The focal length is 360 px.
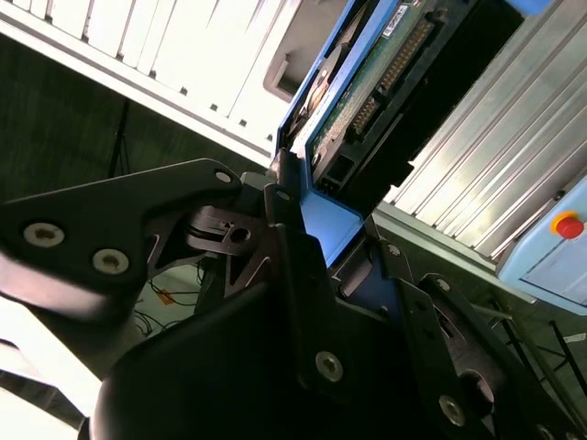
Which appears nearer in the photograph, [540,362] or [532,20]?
[532,20]

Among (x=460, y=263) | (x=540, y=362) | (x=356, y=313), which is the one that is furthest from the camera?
(x=540, y=362)

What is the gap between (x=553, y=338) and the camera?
5.783 ft

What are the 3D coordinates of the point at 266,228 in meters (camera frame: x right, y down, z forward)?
(-0.007, 0.003, 0.103)

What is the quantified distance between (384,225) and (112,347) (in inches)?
19.77

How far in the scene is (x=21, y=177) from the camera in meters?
1.388

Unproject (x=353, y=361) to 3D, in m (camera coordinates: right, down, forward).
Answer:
(0.013, 0.031, 0.078)

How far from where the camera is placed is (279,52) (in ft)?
1.348

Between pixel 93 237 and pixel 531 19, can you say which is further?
pixel 531 19

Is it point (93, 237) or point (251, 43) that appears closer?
point (93, 237)

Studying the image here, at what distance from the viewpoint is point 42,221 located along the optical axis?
0.070 metres

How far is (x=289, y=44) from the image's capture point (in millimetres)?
406

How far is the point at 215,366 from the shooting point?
0.063 m

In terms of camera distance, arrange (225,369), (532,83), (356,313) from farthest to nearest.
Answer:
(532,83)
(356,313)
(225,369)

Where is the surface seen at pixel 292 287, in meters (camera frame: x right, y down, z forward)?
(0.000, 0.015, 0.080)

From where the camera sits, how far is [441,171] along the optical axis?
494mm

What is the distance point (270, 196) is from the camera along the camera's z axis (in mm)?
112

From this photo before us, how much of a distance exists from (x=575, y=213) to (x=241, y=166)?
41.65 inches

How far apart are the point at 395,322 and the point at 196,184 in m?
0.065

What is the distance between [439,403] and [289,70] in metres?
0.403

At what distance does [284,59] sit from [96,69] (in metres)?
0.223

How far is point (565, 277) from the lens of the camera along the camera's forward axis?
1.821 feet

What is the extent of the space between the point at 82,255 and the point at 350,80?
115mm
